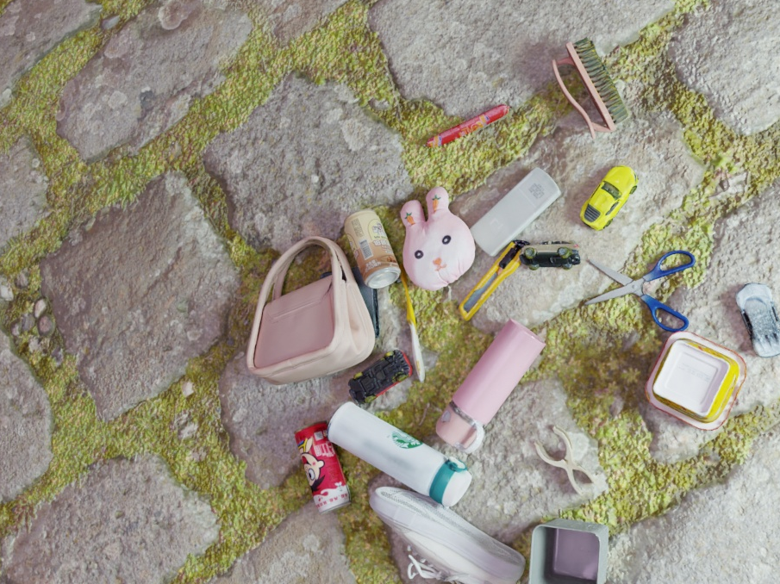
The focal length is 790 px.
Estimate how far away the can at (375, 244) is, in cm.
123.4
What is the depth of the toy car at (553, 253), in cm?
116.3
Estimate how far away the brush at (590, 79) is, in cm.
117.2
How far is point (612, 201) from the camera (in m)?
1.14
